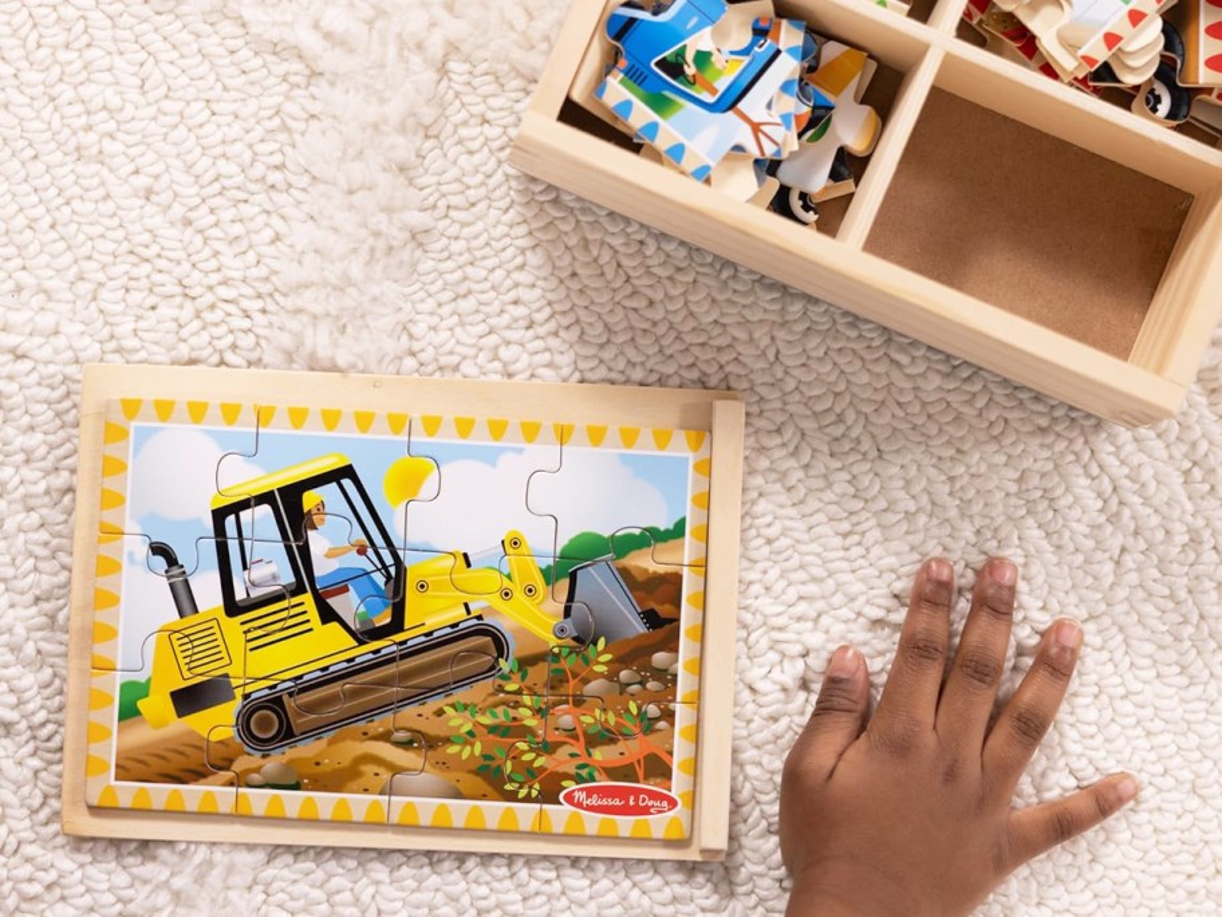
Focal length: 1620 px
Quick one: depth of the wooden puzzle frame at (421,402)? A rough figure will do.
0.50 meters
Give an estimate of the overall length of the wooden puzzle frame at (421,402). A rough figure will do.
0.21 meters
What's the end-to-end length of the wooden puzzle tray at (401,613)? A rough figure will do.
0.20 meters
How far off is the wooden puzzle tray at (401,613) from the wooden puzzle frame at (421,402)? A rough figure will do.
0.07 meters
